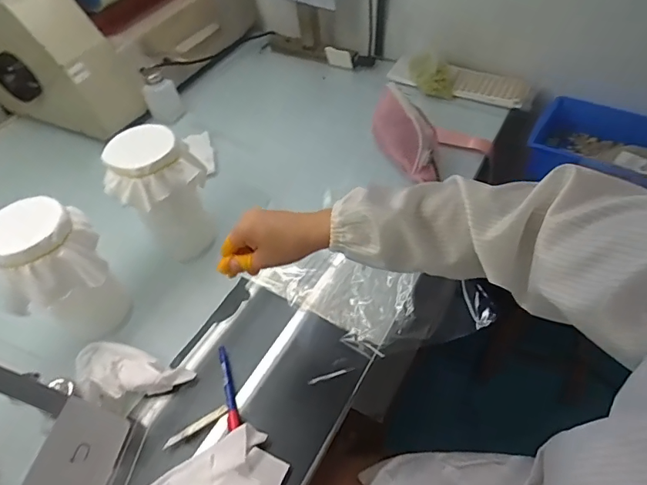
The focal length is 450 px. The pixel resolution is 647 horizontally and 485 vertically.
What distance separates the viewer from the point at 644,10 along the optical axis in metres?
0.73

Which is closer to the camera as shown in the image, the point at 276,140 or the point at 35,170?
the point at 35,170

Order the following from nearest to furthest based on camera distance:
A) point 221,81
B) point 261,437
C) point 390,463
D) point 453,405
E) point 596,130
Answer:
point 261,437, point 390,463, point 596,130, point 453,405, point 221,81

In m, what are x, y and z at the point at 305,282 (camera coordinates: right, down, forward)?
(-0.027, 0.061, 0.691)

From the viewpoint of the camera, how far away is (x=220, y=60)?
1.17m

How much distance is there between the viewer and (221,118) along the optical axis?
1323mm

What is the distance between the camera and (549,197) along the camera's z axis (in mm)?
412

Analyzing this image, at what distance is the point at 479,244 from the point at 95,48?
0.81m

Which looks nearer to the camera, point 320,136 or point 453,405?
point 453,405

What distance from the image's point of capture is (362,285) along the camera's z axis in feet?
2.25

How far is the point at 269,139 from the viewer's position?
1371 mm

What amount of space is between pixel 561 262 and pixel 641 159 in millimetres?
564

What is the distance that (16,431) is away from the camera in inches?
24.31

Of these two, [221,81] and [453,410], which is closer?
[453,410]

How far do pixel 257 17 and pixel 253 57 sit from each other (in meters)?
0.12

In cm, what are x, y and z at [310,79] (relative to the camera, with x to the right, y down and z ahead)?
(-3.2, -42.3, 116.1)

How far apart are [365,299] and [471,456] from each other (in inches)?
9.88

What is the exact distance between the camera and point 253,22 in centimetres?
118.5

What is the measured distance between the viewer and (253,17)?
3.860 ft

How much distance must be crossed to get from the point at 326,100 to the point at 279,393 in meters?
0.76

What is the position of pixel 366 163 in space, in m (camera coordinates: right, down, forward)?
(0.135, -0.249, 1.407)

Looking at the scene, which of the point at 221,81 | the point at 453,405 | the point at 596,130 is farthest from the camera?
the point at 221,81

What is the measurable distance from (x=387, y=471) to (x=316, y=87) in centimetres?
92.6
